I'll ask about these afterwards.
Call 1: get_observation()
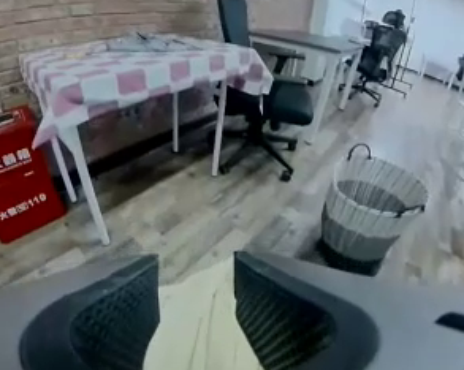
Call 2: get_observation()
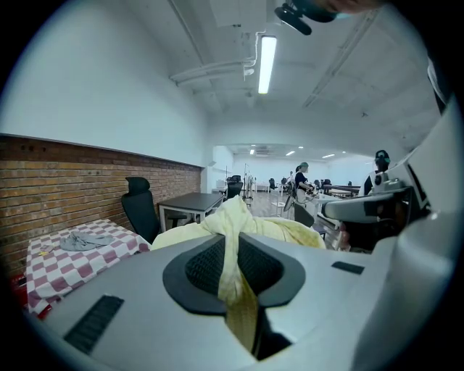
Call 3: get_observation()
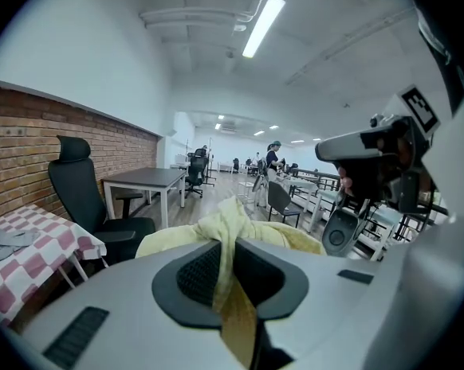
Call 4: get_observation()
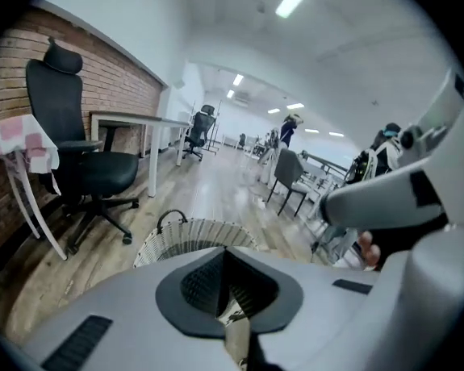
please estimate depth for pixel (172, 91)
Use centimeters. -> It's roughly 192.1cm from the lens.
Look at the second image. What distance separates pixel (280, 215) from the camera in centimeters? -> Around 290.6cm.
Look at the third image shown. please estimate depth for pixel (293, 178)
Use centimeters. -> It's about 270.4cm away.
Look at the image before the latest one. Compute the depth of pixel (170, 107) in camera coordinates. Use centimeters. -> 215.0cm, roughly.
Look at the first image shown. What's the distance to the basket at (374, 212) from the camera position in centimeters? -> About 74.0cm from the camera.
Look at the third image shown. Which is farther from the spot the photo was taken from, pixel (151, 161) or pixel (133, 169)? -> The more distant is pixel (151, 161).
